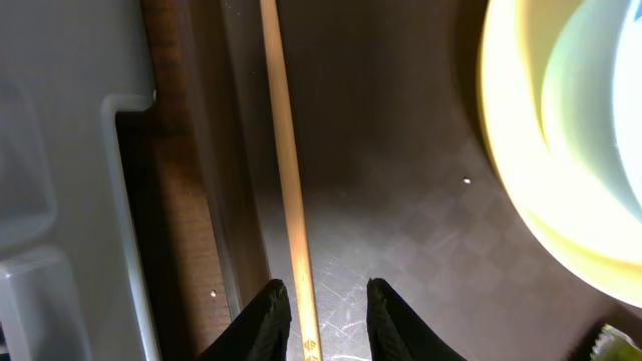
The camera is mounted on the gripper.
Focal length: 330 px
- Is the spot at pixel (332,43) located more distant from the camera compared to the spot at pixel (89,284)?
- yes
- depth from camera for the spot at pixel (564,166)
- 13 cm
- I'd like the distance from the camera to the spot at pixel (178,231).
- 13 cm
